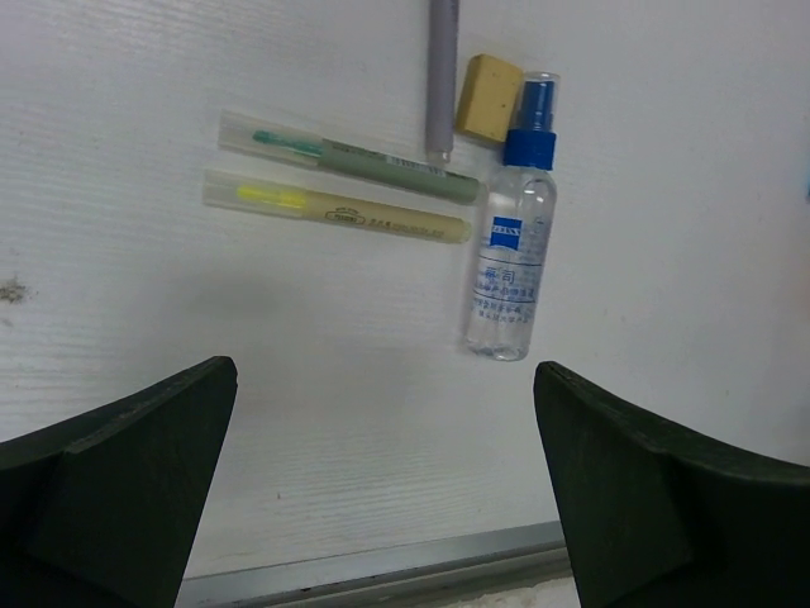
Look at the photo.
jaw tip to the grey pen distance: 14.0 centimeters.
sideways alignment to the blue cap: Right by 6.2 centimeters.
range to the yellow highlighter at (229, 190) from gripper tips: 9.7 centimeters.
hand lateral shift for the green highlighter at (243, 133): Left by 5.5 centimeters.
